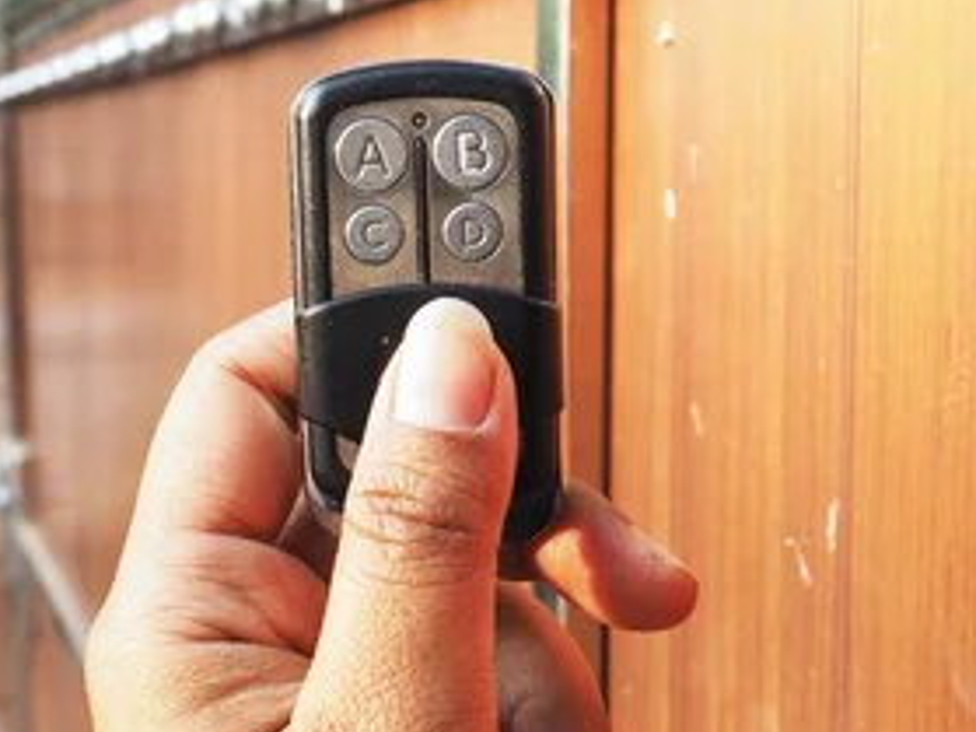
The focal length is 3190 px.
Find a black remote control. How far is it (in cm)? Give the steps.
Position in the image: (425, 239)
Edges: (414, 64), (508, 544)
Size in pixels = √((508 − 414)² + (544 − 64)²) = 489 px
Actual size ≈ 6.2 cm
Distance from the camera = focal length × actual size / size in pixels = 3190 × 6.2 / 489 = 40.4 cm
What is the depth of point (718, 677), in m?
0.50
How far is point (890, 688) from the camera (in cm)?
44.4
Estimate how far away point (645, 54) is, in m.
0.52
